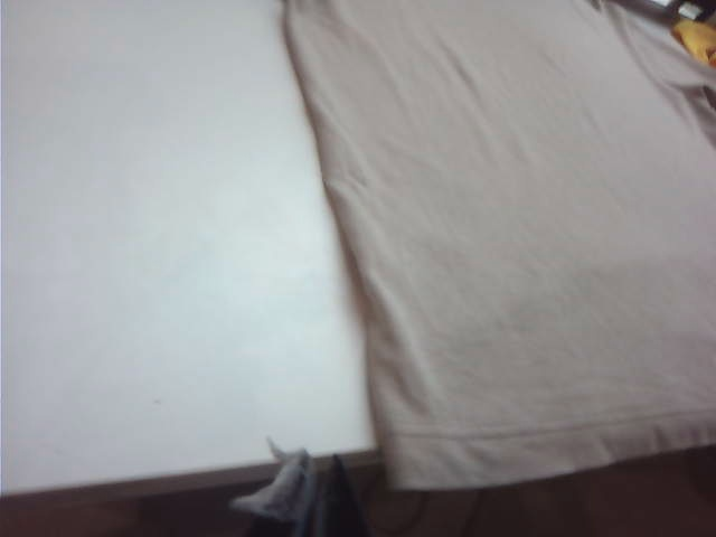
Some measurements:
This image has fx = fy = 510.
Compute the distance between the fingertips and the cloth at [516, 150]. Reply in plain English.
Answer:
The separation between the fingertips and the cloth at [516, 150] measures 12.7 inches.
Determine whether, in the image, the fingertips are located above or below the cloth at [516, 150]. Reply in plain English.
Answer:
In the image, the fingertips are below the cloth at [516, 150].
